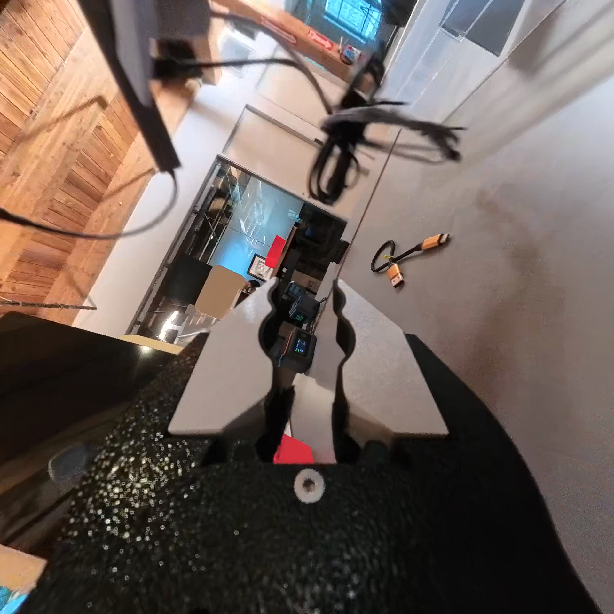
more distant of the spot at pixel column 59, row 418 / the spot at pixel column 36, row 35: the spot at pixel column 36, row 35
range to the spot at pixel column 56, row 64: 2.37 metres
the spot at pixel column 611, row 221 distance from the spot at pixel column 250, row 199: 4.44 metres
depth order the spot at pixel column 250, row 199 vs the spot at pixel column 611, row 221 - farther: the spot at pixel column 250, row 199
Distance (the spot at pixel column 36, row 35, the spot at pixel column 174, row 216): 1.92 metres
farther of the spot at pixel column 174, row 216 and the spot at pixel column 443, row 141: the spot at pixel column 174, row 216
